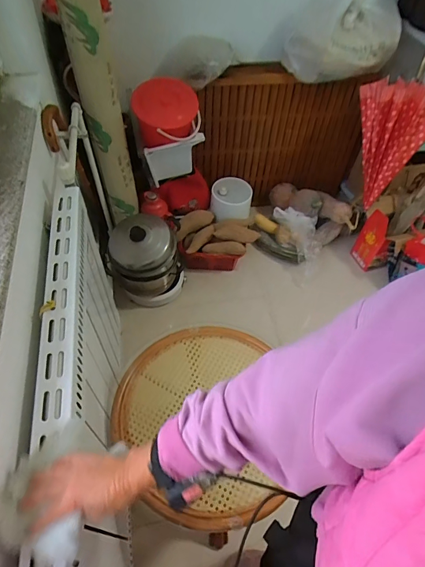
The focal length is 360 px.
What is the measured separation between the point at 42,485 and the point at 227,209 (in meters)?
1.41

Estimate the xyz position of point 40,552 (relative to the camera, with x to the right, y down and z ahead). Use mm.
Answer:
(-211, 331, 445)

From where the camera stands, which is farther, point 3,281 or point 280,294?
point 280,294

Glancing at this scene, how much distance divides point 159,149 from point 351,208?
984 mm

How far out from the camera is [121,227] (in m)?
1.42

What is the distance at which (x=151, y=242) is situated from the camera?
1.44 metres

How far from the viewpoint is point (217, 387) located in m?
0.41

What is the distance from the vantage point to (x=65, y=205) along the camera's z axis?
0.87m

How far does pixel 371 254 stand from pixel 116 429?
1.44m

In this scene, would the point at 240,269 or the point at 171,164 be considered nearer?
the point at 171,164

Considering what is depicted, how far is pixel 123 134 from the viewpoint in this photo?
1.35 m

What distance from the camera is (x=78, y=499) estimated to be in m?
0.46

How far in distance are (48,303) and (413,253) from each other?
149.1cm

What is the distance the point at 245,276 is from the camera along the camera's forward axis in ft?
5.89

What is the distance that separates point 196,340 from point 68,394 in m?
0.43

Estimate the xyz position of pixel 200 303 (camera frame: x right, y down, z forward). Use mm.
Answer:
(-57, 97, 1757)

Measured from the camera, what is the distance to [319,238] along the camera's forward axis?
189.1cm

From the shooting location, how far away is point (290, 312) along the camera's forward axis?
1805 mm

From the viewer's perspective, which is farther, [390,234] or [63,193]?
[390,234]

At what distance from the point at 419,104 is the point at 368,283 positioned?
81.3cm

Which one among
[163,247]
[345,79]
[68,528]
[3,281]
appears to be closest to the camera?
[68,528]

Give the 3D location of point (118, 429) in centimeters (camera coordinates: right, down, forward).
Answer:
(-21.9, 33.9, 83.8)

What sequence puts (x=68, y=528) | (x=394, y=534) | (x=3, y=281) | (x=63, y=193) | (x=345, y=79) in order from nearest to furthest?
(x=394, y=534), (x=68, y=528), (x=3, y=281), (x=63, y=193), (x=345, y=79)
